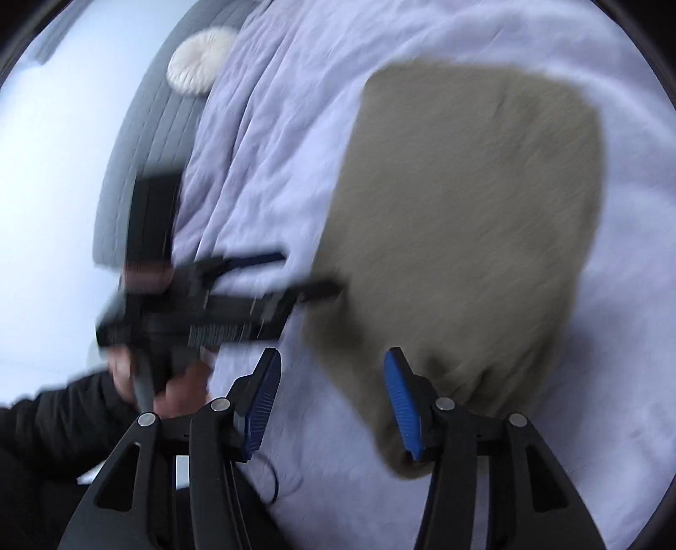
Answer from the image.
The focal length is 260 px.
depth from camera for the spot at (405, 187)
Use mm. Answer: The camera is 199 millimeters from the spot at (405, 187).
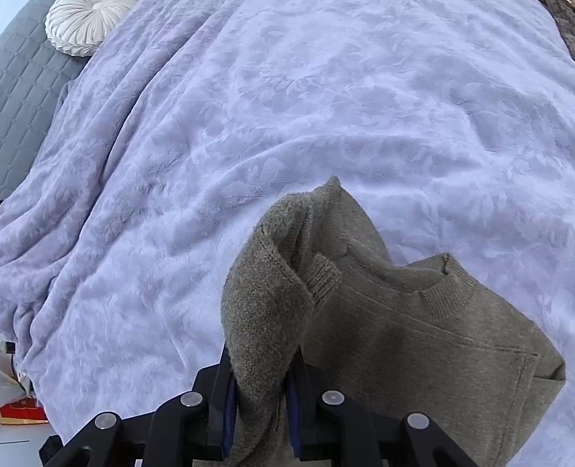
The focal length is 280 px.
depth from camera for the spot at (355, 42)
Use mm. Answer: The camera is 330 millimeters from the spot at (355, 42).
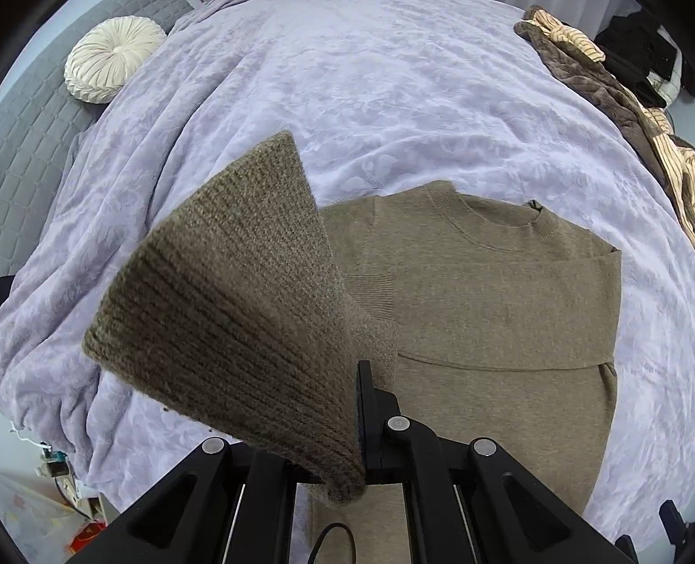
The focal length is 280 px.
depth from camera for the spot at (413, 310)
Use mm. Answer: The camera is 282 millimeters from the spot at (413, 310).
